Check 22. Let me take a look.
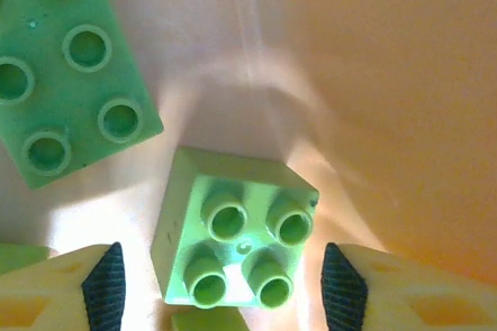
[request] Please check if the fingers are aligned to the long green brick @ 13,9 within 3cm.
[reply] No.
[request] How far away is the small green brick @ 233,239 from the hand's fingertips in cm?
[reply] 0.6cm in a straight line.
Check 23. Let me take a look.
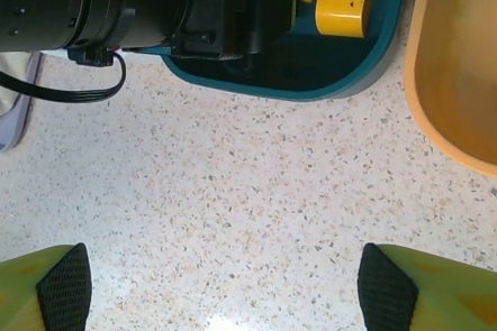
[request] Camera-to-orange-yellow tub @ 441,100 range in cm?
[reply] It's roughly 24.8cm from the lens.
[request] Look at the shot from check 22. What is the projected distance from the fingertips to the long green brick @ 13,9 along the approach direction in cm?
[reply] Approx. 1.2cm.
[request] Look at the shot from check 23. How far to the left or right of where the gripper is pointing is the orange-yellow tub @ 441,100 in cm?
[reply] 12.4cm to the right to line up with the orange-yellow tub @ 441,100.
